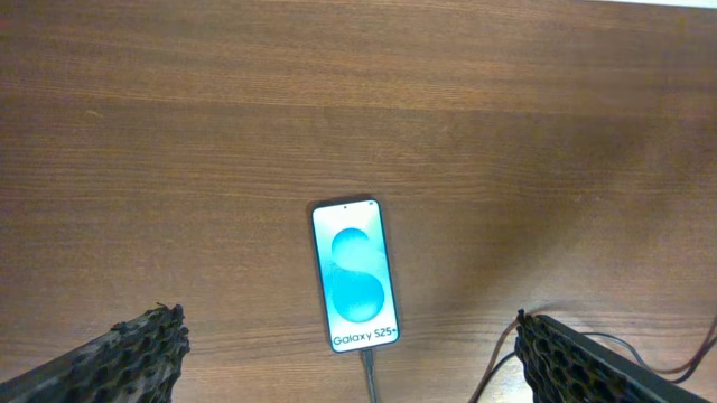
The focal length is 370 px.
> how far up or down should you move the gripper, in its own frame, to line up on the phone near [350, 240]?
down: 13.8 cm
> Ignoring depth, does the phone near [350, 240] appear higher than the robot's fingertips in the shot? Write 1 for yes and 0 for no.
1
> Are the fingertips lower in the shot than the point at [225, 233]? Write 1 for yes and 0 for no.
1
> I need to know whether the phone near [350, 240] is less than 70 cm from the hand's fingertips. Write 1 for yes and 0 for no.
1
